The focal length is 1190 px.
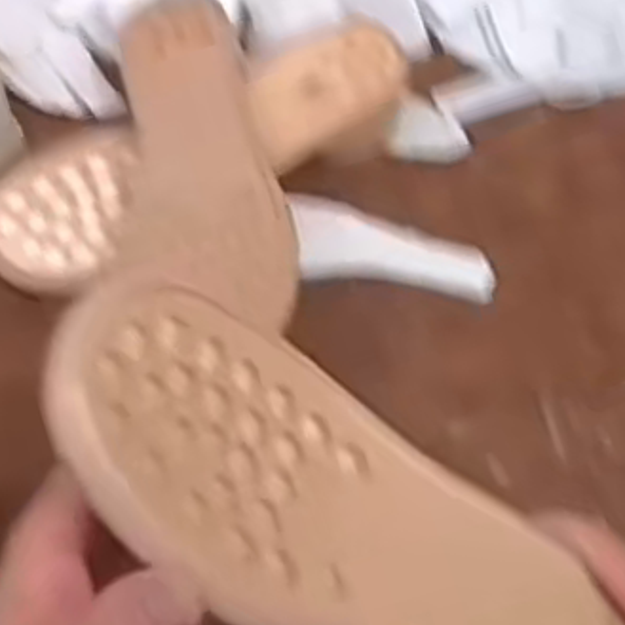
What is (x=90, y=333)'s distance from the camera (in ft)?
1.093

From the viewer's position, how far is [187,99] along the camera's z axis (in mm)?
638

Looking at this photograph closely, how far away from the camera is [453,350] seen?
24.22 inches

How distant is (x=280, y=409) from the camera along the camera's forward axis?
1.288 ft

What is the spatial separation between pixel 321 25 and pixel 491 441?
285 mm

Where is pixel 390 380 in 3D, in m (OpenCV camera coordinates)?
(0.038, 0.034, 0.602)

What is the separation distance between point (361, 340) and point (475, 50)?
212 millimetres

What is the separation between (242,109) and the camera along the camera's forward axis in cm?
63.9

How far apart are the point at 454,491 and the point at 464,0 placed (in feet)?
1.284

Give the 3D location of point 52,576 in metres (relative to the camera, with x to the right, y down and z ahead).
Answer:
(-0.079, 0.080, 0.362)

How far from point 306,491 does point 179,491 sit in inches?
2.15

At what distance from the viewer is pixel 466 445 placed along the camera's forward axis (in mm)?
590

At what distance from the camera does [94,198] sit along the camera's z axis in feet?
2.123

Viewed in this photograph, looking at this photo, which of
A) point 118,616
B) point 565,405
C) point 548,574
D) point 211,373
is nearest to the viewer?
point 118,616

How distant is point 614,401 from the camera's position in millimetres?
606

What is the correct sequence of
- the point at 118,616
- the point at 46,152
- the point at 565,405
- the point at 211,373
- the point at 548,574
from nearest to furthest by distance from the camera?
the point at 118,616
the point at 211,373
the point at 548,574
the point at 565,405
the point at 46,152

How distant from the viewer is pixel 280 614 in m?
0.357

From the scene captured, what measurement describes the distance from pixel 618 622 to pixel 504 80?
37.3 centimetres

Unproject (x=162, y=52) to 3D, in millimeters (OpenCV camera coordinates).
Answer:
(-84, -146, 653)

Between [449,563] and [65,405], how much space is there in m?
0.147

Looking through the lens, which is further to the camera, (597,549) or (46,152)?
(46,152)

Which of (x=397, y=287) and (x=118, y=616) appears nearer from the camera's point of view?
(x=118, y=616)

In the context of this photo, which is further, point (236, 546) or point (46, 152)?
point (46, 152)
